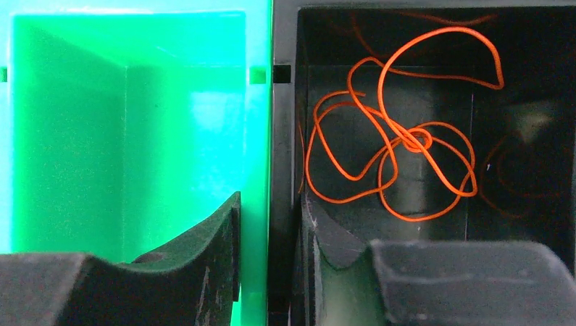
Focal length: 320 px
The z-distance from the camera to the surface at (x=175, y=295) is 0.050 metres.
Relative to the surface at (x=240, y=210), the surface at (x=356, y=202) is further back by 0.085 metres.
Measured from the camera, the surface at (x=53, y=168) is 0.151 metres away.
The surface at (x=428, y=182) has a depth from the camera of 0.205 metres.
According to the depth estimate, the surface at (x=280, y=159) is 0.126 metres from the camera.
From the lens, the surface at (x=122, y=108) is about 0.197 metres away.
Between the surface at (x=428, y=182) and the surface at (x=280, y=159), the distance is 0.124 metres.
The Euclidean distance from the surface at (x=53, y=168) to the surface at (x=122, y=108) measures 0.060 metres.
